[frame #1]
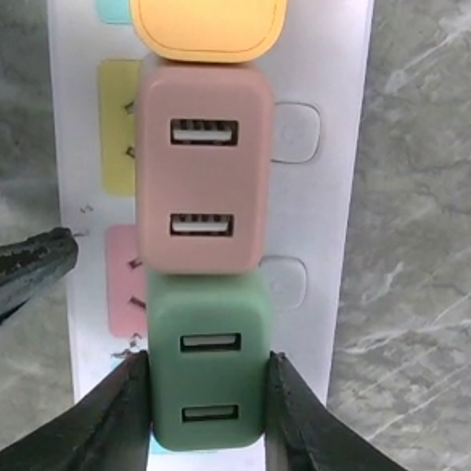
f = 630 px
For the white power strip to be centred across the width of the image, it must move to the left.
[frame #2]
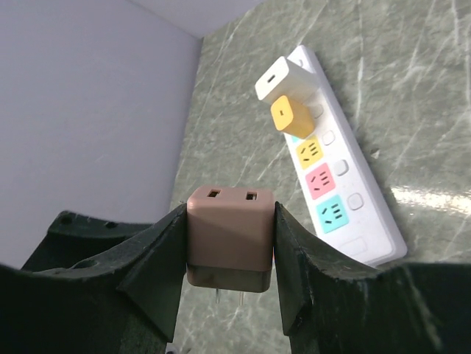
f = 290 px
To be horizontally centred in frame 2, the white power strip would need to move left.
